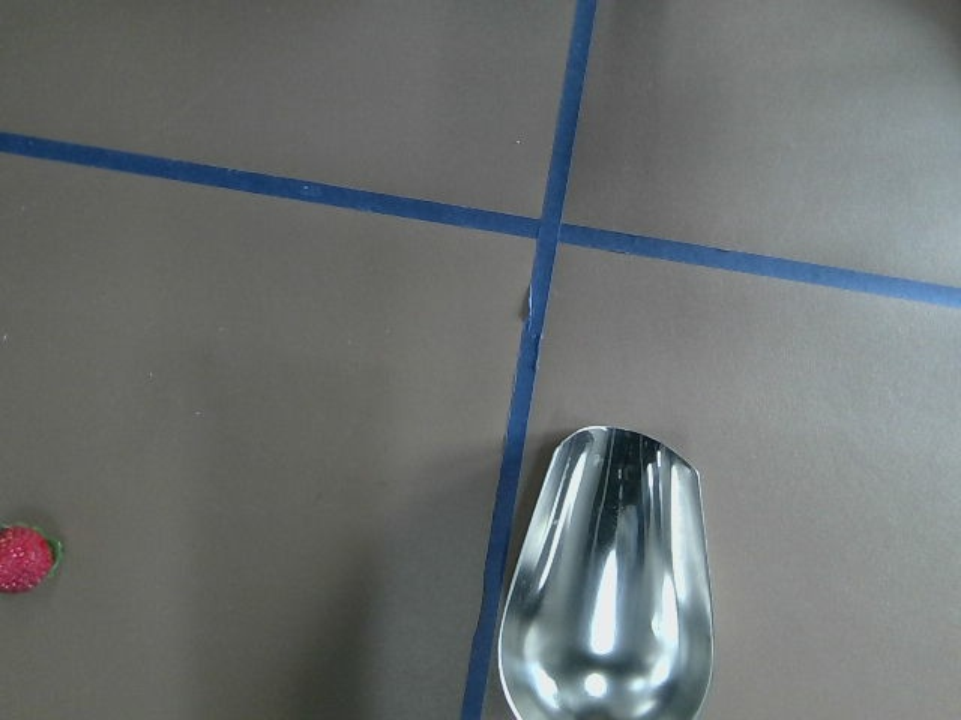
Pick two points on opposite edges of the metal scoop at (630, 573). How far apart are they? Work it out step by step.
Actual size ≈ 9.5 cm
Opposite edges: (514, 573), (709, 573)
Apparent size = 709 − 514 = 195 px
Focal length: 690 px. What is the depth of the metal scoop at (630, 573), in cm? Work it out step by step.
Distance from the camera = focal length × actual size / apparent size = 690 × 9.5 / 195 = 33.6 cm
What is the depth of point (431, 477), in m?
0.349
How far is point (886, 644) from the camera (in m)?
0.356
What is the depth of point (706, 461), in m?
0.354
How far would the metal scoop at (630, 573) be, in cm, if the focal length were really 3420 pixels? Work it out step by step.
Distance from the camera = focal length × actual size / apparent size = 3420 × 9.5 / 195 = 166.6 cm
